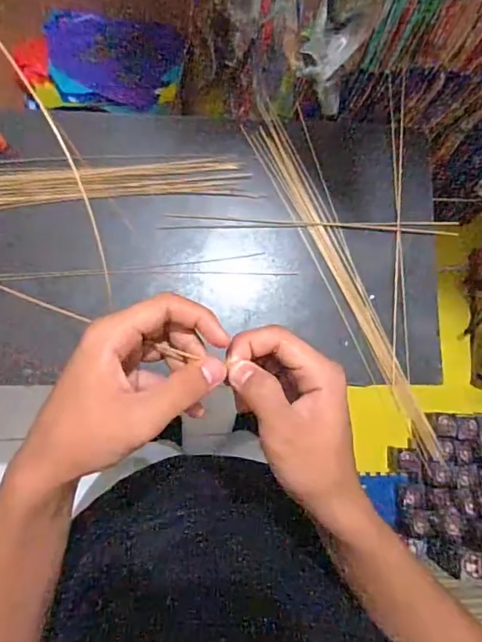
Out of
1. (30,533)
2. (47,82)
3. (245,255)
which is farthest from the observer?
(47,82)

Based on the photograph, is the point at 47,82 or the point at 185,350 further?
the point at 47,82

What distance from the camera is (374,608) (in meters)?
0.346

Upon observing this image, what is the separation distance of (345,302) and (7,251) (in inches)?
19.08

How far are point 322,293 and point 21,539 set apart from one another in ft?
1.722

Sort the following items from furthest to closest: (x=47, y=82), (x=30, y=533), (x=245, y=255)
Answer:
(x=47, y=82) → (x=245, y=255) → (x=30, y=533)

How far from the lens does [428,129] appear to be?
0.971 m

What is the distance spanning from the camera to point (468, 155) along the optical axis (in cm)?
109.7

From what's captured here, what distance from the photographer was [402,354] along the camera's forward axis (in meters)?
0.731

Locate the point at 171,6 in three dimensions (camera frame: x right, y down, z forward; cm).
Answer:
(-18.9, -85.7, 130.7)

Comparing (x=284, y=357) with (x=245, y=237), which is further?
(x=245, y=237)

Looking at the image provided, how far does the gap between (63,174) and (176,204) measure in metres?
0.168

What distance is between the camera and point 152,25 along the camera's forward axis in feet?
4.300

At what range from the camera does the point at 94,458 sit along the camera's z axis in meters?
0.279

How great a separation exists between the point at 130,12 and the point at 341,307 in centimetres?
108.6

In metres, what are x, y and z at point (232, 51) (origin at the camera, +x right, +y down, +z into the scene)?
(-0.022, -0.669, 1.196)

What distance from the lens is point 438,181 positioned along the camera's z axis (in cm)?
116.6

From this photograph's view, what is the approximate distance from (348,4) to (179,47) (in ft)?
2.596

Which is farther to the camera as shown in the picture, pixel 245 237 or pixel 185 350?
pixel 245 237

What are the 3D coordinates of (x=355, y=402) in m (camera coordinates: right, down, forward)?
(0.169, 0.119, 0.724)

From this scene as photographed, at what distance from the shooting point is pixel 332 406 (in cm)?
31.9

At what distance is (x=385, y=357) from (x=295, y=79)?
0.478 metres

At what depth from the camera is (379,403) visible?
71.5 cm
